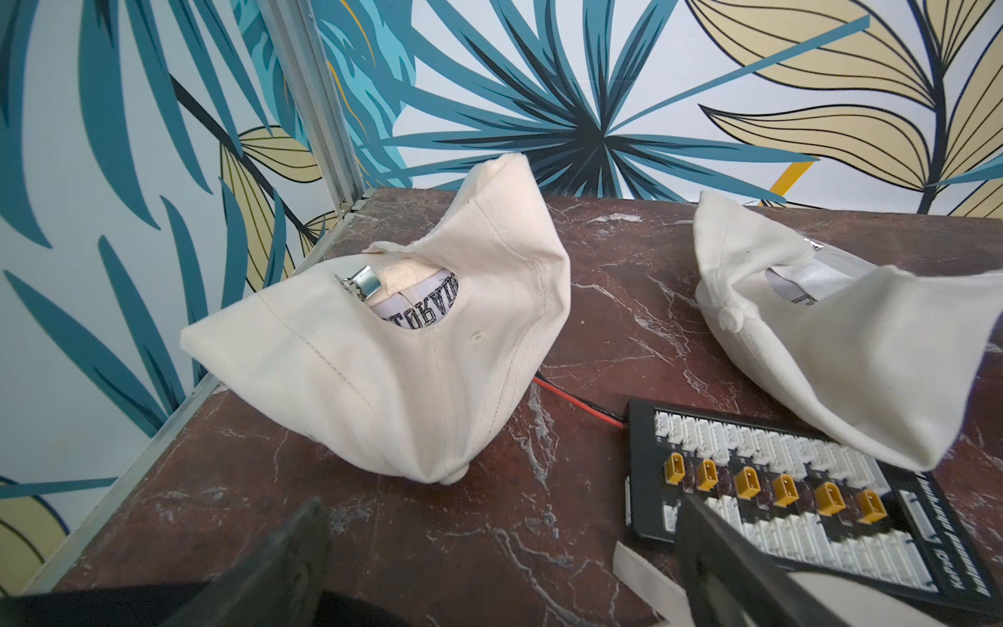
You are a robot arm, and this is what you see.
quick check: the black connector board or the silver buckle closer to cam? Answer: black connector board
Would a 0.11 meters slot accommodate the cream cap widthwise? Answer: No
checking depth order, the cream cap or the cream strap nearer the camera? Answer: cream strap
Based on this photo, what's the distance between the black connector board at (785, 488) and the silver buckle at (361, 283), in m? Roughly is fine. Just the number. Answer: 0.26
